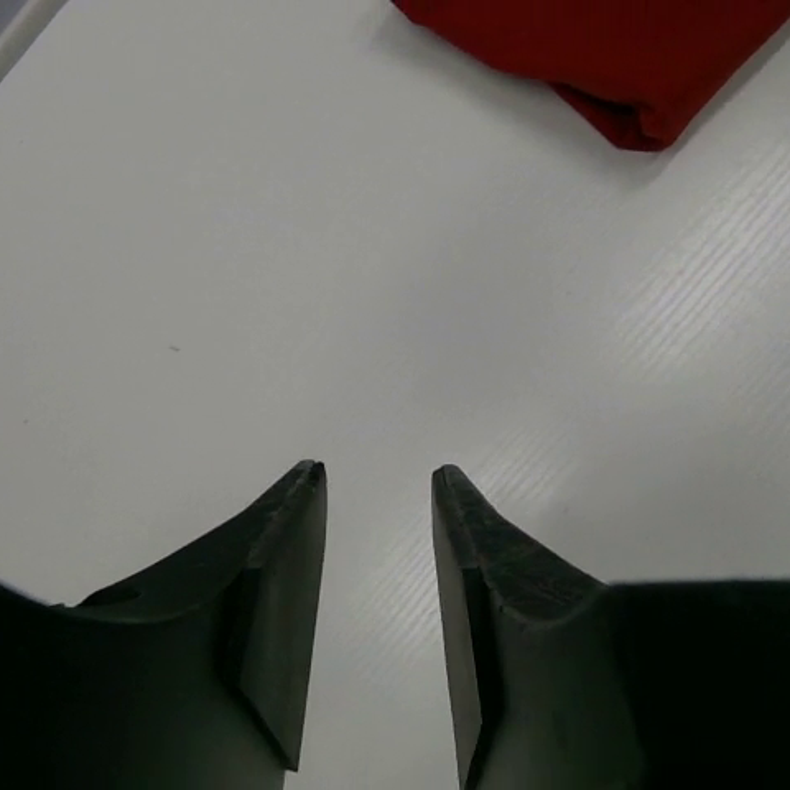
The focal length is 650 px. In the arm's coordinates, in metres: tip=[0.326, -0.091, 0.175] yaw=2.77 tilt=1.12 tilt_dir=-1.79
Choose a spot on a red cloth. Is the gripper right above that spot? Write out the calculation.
Red cloth: at (637, 65)
Going straight down, the gripper lands at: (492, 508)
Error right in the picture ≈ 0.079 m
Error up in the picture ≈ 0.196 m
Picture right, in the arm's axes = (cos(yaw), sin(yaw)) = (cos(2.77), sin(2.77)) = (-0.932, 0.363)
Picture up, in the arm's axes = (-sin(yaw), cos(yaw)) = (-0.363, -0.932)
Move = error right × picture right + error up × picture up = 0.079 × (-0.932, 0.363) + 0.196 × (-0.363, -0.932) = (-0.145, -0.154) m
New position = tip + move = (0.326, -0.091) + (-0.145, -0.154) = (0.181, -0.245) m
Distance to move = √((-0.145)² + (-0.154)²) = 0.212 m
Lined up (within 0.02 m)? 0.212 ≥ 0.02, so no
